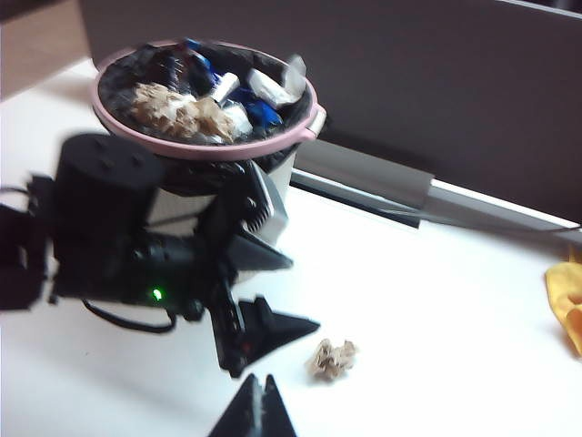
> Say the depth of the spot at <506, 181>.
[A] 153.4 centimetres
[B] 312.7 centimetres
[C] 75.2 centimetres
[C] 75.2 centimetres
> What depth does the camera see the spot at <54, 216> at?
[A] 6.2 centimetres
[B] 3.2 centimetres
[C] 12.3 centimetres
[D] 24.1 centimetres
[D] 24.1 centimetres
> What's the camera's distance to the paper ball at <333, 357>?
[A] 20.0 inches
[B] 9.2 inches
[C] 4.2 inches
[A] 20.0 inches
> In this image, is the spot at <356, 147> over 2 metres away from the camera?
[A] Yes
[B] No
[B] No
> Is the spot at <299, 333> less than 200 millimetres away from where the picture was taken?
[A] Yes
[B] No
[B] No
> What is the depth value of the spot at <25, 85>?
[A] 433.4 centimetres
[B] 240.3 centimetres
[B] 240.3 centimetres
